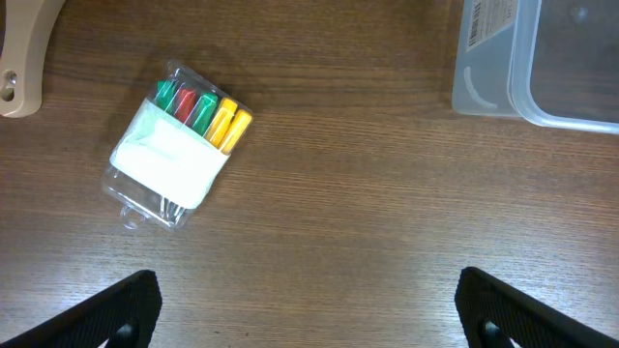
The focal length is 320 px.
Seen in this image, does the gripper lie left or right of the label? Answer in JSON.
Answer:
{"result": "left"}
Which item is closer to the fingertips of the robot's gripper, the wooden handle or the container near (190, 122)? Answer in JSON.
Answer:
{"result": "container"}
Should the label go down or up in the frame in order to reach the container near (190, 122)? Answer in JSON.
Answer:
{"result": "down"}
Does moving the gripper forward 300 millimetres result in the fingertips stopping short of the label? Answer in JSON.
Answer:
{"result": false}
